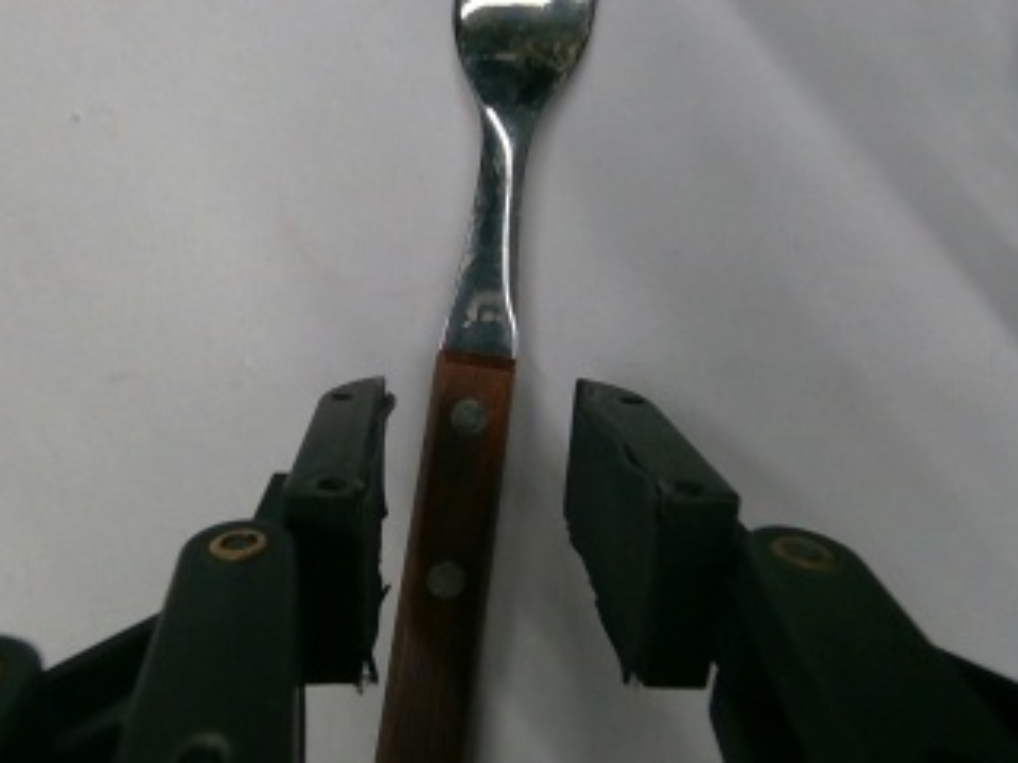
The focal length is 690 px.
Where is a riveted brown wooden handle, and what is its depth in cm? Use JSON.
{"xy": [446, 580], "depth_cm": 9.4}
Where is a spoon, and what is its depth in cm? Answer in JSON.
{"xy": [520, 36], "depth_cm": 11.6}
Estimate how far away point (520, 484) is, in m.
0.120
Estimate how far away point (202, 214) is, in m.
0.124
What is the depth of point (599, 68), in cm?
11.8
